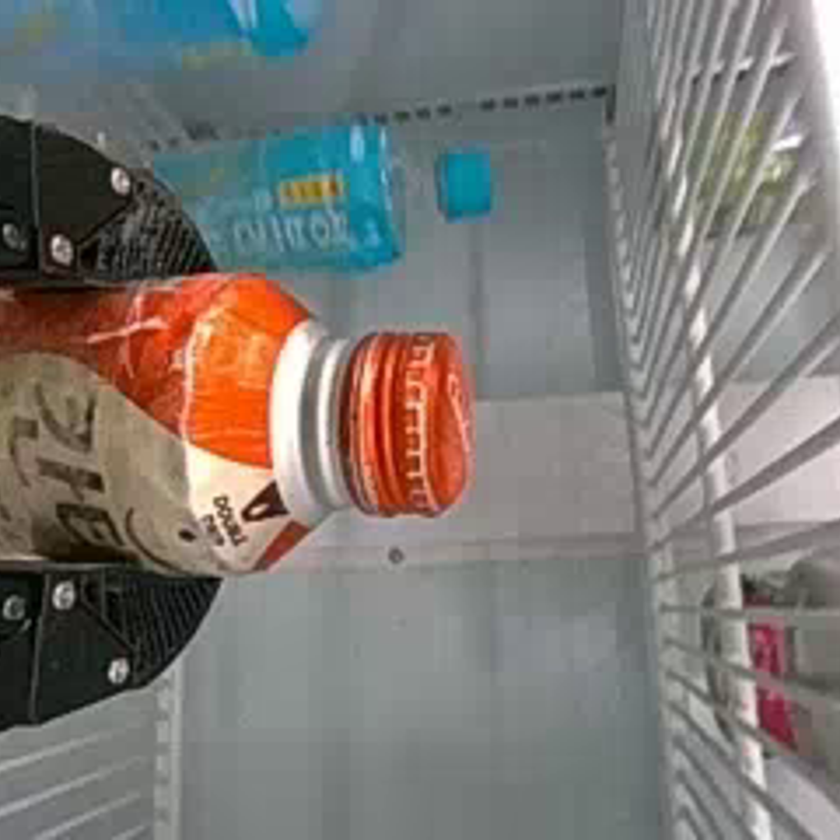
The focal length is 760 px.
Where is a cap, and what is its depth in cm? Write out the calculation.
Location: (407, 393)
Endpoints: (406, 334), (406, 512)
Size in pixels = 512 − 334 = 178 px
True size ≈ 3.2 cm
Depth = focal length × true size ÷ size in pixels = 760 × 3.2 ÷ 178 = 13.7 cm
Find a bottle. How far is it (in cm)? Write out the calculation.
Location: (145, 425)
Endpoints: (148, 285), (148, 565)
Size in pixels = 565 − 285 = 280 px
True size ≈ 5.2 cm
Depth = focal length × true size ÷ size in pixels = 760 × 5.2 ÷ 280 = 14.1 cm
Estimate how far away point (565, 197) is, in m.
0.505
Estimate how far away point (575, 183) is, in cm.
50.5
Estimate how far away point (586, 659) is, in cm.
43.5
